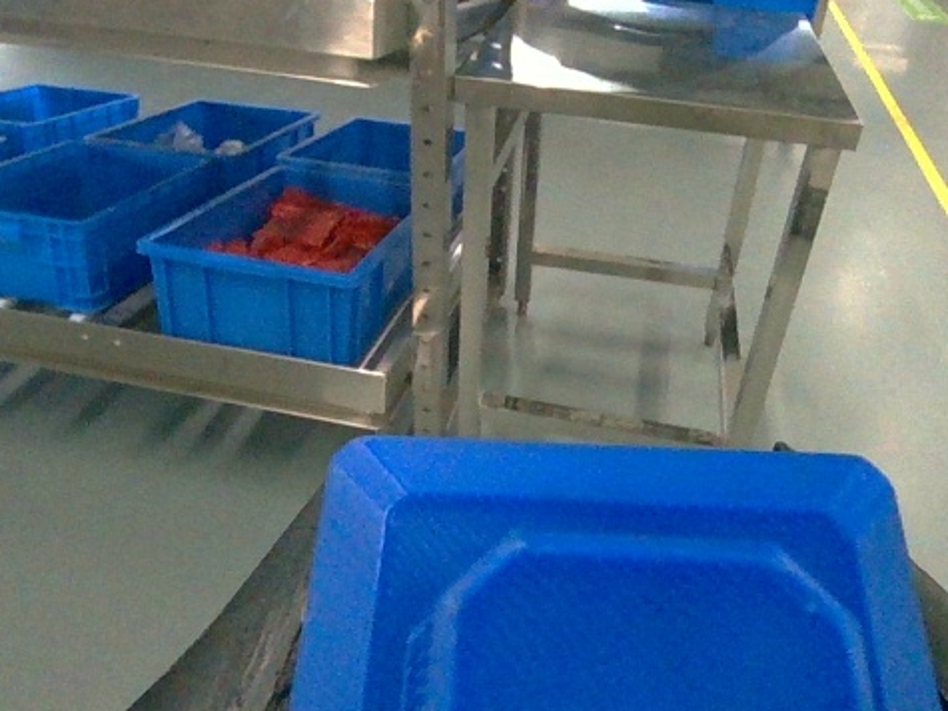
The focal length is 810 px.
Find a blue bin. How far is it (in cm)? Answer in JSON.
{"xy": [557, 600], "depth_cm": 6.3}
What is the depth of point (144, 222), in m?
1.425
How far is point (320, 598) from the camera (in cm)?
6.7
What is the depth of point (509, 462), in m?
0.068
